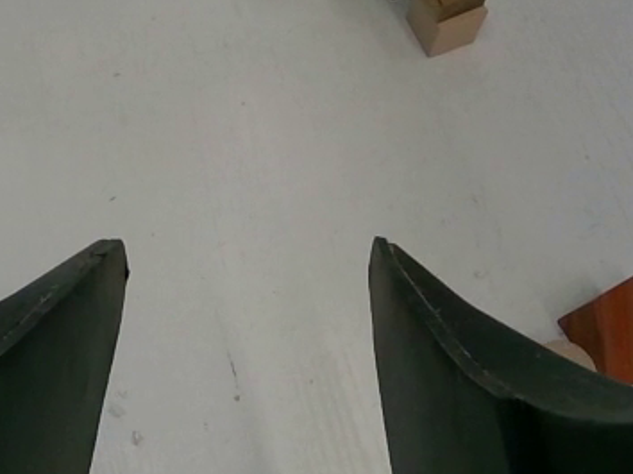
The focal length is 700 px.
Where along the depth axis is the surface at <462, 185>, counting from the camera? Around 371 mm
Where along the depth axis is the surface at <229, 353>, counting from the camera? Around 334 mm
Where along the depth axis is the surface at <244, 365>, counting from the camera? Around 333 mm
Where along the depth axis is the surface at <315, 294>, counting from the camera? Around 346 mm
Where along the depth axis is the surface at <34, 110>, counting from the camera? Around 366 mm
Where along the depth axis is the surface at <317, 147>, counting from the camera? Around 371 mm
